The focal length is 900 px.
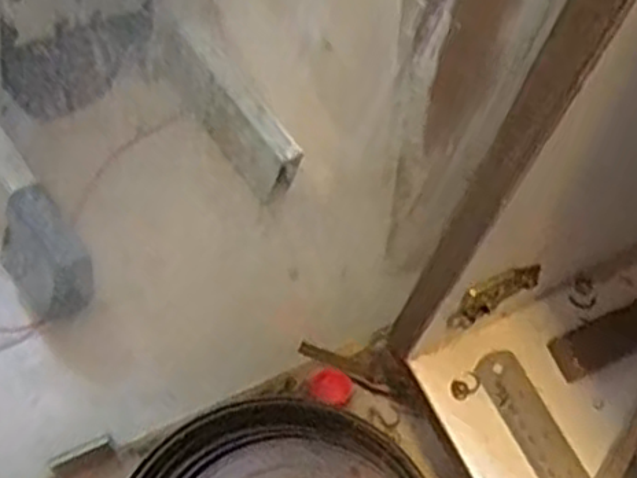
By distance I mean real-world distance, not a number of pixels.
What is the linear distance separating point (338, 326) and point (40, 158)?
0.288 meters

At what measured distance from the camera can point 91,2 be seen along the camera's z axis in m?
0.702

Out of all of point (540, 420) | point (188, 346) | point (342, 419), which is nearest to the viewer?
point (540, 420)

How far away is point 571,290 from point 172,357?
31.7 cm

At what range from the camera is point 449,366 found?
54.4 centimetres

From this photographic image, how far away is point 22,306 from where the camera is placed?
0.702 m

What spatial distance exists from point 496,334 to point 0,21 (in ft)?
1.368

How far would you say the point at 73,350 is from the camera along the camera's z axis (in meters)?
0.709

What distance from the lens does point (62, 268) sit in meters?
0.623

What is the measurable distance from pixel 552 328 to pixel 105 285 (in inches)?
14.06

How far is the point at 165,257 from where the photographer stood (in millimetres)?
742

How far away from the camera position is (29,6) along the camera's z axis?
663 millimetres

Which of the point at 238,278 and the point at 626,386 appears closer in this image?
the point at 626,386

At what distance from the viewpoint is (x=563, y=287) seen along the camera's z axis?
57.5 cm

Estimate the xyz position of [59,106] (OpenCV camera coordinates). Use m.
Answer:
(-0.221, -0.113, 0.760)

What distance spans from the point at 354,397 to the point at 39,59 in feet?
1.193

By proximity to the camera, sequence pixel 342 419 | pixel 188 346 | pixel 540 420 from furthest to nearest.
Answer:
pixel 188 346, pixel 342 419, pixel 540 420

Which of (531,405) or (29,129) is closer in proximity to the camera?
(531,405)

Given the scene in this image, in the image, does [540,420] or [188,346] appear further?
[188,346]

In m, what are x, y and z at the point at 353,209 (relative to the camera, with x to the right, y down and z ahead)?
(0.029, -0.025, 0.761)

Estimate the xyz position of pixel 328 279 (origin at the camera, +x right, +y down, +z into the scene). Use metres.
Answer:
(0.008, 0.034, 0.750)

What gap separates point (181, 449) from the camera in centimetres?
61.8
